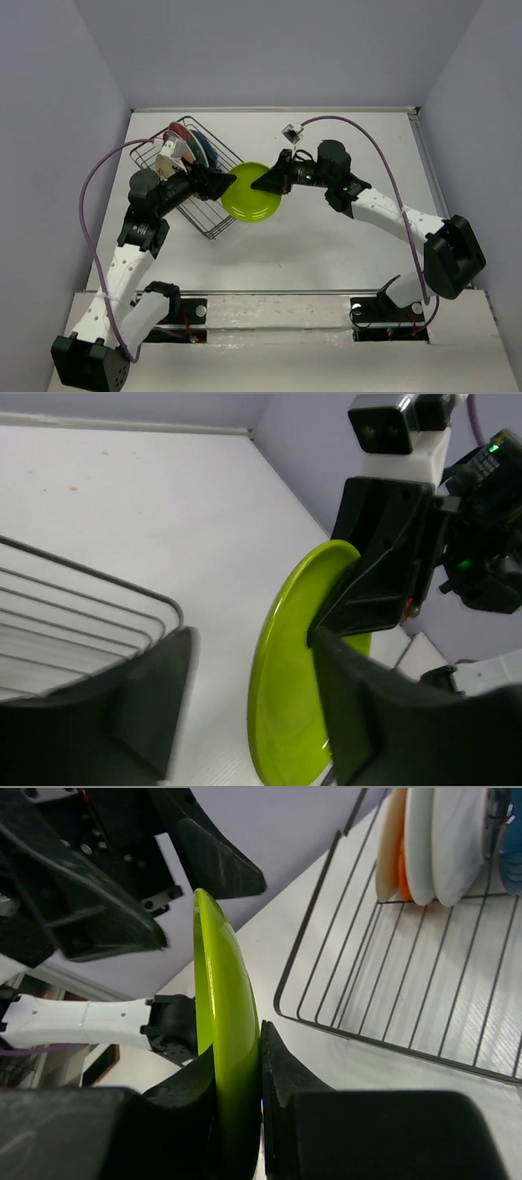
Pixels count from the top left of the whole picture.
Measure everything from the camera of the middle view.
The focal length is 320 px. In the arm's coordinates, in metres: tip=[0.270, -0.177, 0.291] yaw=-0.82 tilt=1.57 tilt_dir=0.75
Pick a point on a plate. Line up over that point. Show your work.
Plate: pixel (297, 680)
Going straight down, the gripper lands at: (121, 751)
Gap right in the picture ≈ 0.054 m
Gap up in the picture ≈ 0.001 m
Picture right, in the arm's axes = (cos(yaw), sin(yaw)) = (cos(-0.82), sin(-0.82)) = (0.682, -0.731)
Picture up, in the arm's axes = (-sin(yaw), cos(yaw)) = (0.731, 0.682)
Move = gap right × picture right + gap up × picture up = 0.054 × (0.682, -0.731) + 0.001 × (0.731, 0.682) = (0.038, -0.039) m
Goal = tip + move = (0.270, -0.177) + (0.038, -0.039) = (0.308, -0.216) m
Length of the move = √(0.038² + (-0.039)²) = 0.054 m
Lined up before moving (within 0.02 m)? 0.054 ≥ 0.02, so no
